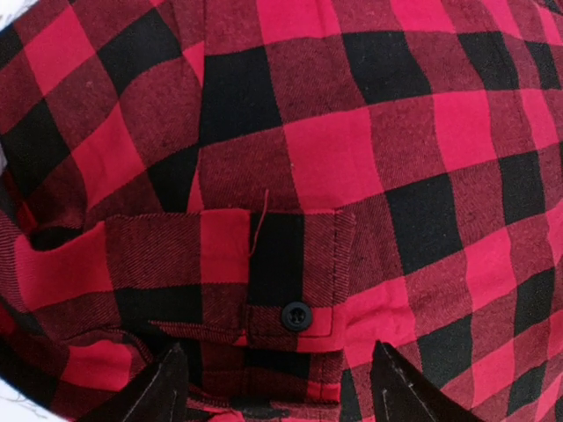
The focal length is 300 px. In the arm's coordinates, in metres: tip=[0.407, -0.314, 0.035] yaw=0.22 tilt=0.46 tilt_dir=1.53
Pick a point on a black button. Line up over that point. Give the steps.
Black button: pixel (296, 314)
Going straight down, the gripper lands at: (273, 332)
Gap right in the image: about 0.009 m
Gap up in the image: about 0.008 m
Image right, in the arm's axes = (cos(yaw), sin(yaw)) = (cos(0.22), sin(0.22)) = (0.976, 0.218)
Image up, in the arm's axes = (-sin(yaw), cos(yaw)) = (-0.218, 0.976)
Move = gap right * image right + gap up * image up = 0.009 * (0.976, 0.218) + 0.008 * (-0.218, 0.976) = (0.007, 0.010) m
New position = tip + move = (0.407, -0.314) + (0.007, 0.010) = (0.414, -0.304) m
Length of the move = sqrt(0.007^2 + 0.010^2) = 0.012 m
Already lined up (within 0.02 m)? 0.012 < 0.02, so yes
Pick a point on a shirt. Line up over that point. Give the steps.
Shirt: pixel (276, 186)
Going straight down, the gripper lands at: (273, 332)
Gap right in the image: about 0.002 m
Gap up in the image: about 0.060 m
Image right, in the arm's axes = (cos(yaw), sin(yaw)) = (cos(0.22), sin(0.22)) = (0.976, 0.218)
Image up, in the arm's axes = (-sin(yaw), cos(yaw)) = (-0.218, 0.976)
Move = gap right * image right + gap up * image up = 0.002 * (0.976, 0.218) + 0.060 * (-0.218, 0.976) = (-0.011, 0.059) m
New position = tip + move = (0.407, -0.314) + (-0.011, 0.059) = (0.396, -0.255) m
Length of the move = sqrt((-0.011)^2 + 0.059^2) = 0.060 m
Already lined up (within 0.02 m)? 0.060 >= 0.02, so no
